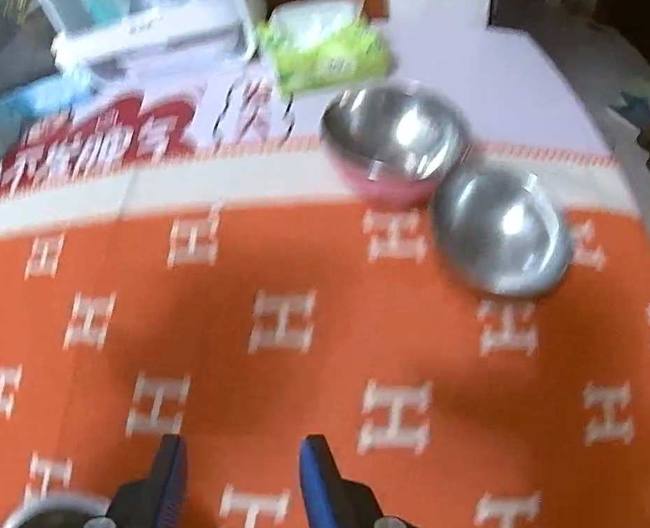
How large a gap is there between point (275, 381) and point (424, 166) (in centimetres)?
21.3

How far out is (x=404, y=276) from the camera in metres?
0.337

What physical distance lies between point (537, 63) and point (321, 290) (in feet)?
1.565

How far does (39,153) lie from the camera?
1.612ft

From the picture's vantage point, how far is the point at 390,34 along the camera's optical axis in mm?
558

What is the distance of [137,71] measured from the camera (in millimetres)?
519

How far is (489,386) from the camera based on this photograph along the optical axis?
0.285 meters

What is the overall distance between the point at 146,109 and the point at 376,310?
1.318 ft

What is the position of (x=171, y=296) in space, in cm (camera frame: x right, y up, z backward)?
(-12.8, -2.5, -34.2)

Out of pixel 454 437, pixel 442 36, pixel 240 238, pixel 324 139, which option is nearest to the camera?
pixel 454 437

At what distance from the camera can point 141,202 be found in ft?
1.336

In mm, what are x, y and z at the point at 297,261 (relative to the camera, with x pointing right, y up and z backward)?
(-22, 2, -351)

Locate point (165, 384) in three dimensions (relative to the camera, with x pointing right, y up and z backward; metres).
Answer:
(-0.120, -0.090, -0.299)

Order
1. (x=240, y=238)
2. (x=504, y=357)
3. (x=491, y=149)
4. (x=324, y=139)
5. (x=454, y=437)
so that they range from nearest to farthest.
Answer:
(x=454, y=437)
(x=504, y=357)
(x=324, y=139)
(x=240, y=238)
(x=491, y=149)

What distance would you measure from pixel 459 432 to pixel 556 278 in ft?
0.407

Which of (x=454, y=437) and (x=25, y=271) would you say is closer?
(x=454, y=437)

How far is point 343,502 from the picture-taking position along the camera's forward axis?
8.4cm

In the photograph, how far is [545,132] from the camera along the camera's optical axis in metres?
0.427

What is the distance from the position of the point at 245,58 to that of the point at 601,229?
462mm

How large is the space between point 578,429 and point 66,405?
405 millimetres

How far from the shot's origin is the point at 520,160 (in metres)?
0.402

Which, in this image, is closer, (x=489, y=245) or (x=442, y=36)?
(x=489, y=245)

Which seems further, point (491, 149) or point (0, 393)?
point (491, 149)
